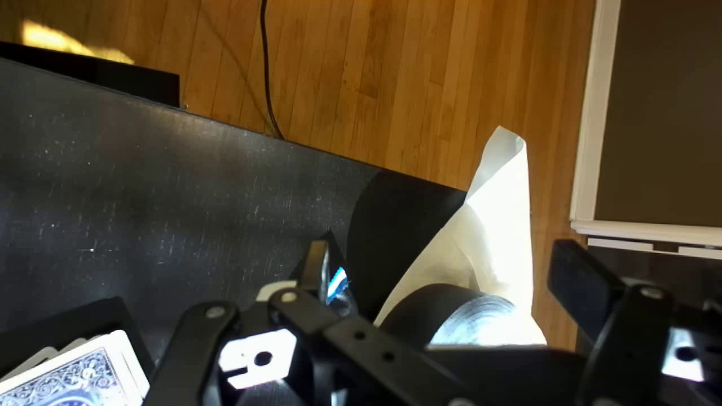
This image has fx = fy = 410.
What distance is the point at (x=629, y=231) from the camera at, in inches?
63.8 in
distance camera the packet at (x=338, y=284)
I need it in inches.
10.9 in
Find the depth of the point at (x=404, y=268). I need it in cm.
32.4 cm
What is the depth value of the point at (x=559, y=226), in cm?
174.4 cm
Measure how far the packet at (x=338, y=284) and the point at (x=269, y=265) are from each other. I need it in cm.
4.8 cm
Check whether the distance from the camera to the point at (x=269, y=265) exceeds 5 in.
Yes
